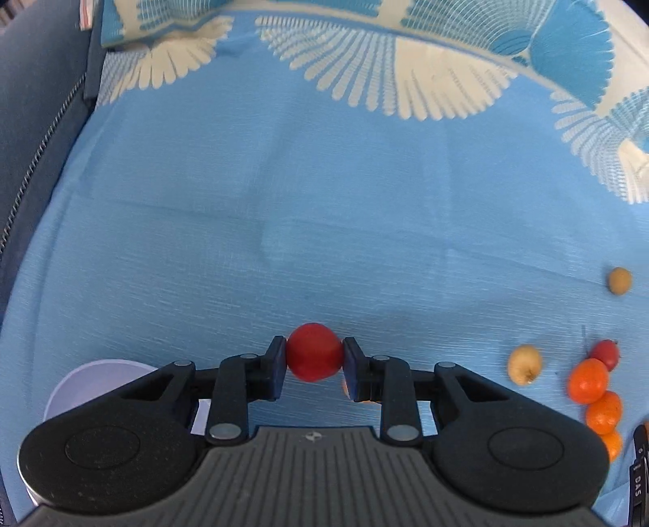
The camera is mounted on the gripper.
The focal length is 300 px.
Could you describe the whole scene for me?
A blue cloth with a border of white and blue fan shapes covers most of the view, with dark grey fabric along the left side. A black gripper at the bottom pinches a round red item, and a pale round container is partly hidden behind its left side. Small red, orange and tan fruit-like items lie on the cloth at the right.

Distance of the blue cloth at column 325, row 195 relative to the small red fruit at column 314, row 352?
10.7 cm

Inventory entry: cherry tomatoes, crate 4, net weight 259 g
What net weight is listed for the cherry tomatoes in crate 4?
The listed net weight is 259 g.

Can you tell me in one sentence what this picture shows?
A black gripper holds a small round red item over a blue cloth, with several small round fruit-like items lying off to the right.

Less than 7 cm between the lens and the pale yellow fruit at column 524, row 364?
no

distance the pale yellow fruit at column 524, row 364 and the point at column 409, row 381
13.0 cm

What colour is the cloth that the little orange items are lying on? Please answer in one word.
Blue

